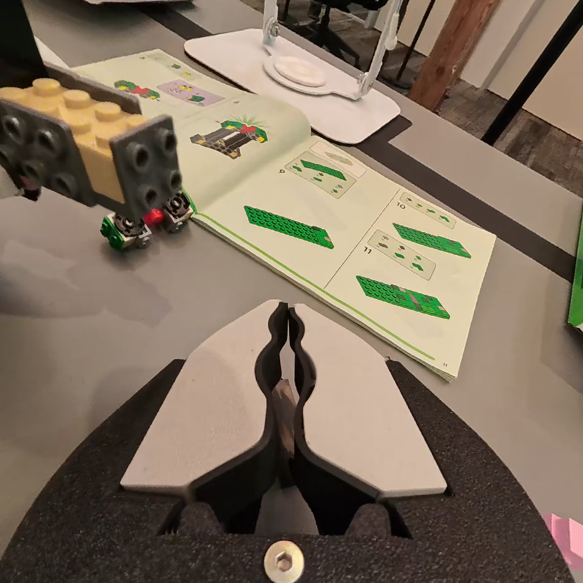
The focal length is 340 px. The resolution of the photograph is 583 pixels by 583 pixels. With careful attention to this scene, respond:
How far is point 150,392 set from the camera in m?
0.081

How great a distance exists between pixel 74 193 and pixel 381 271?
20.8 centimetres

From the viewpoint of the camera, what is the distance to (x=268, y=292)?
0.210 metres

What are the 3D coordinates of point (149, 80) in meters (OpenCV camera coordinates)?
(-0.133, -0.191, 0.335)

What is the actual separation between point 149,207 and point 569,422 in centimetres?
26.2

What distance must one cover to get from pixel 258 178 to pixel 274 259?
88mm

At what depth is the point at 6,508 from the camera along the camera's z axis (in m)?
0.113

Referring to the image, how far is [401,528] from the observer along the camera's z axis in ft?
0.177

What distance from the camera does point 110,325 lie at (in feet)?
0.557

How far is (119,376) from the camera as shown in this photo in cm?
15.4

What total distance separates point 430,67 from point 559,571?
2609 mm

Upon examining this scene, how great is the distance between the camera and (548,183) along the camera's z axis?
43.2 cm

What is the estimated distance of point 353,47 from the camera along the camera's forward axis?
2.896 meters

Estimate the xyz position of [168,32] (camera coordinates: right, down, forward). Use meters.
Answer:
(-0.140, -0.286, 0.415)

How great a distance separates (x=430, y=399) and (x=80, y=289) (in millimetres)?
179

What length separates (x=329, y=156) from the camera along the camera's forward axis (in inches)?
12.95

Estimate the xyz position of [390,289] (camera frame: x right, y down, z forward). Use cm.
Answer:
(6.8, 0.0, 23.7)
